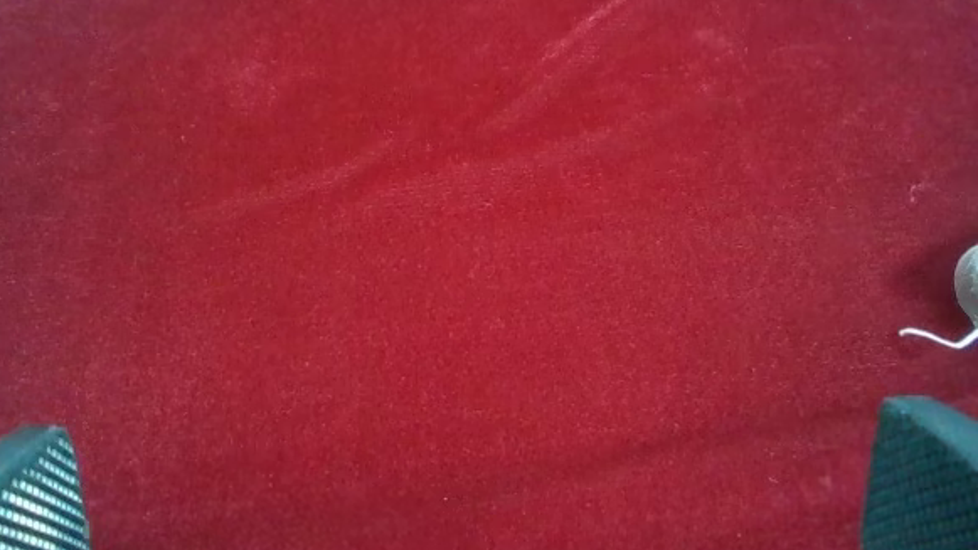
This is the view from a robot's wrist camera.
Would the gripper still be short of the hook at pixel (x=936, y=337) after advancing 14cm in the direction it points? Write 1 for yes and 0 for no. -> 1
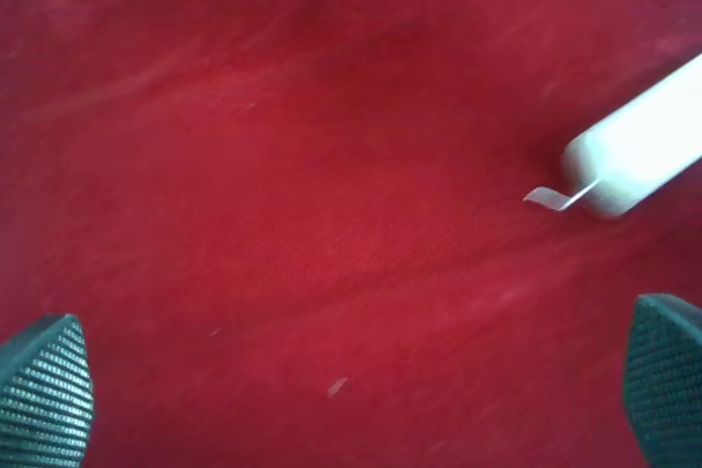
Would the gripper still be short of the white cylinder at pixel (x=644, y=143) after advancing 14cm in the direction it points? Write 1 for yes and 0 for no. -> 1
